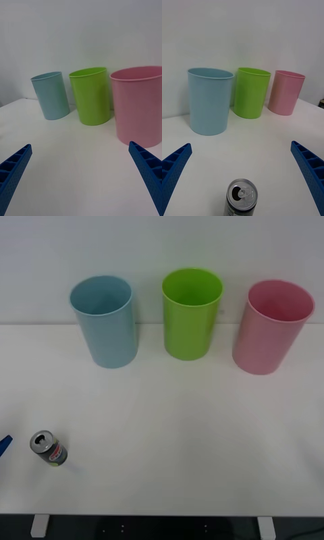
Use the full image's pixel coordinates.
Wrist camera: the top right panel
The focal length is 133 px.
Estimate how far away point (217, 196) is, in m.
0.30
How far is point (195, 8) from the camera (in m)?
0.47
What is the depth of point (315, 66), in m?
1.03
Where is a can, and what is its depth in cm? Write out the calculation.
Location: (241, 199)
Opposite edges: (226, 196), (257, 200)
Apparent size = sqrt((257 - 226)**2 + (200 - 196)**2) = 31 px
True size ~ 5.0 cm
Depth = focal length * true size / apparent size = 133 * 5.0 / 31 = 21.5 cm
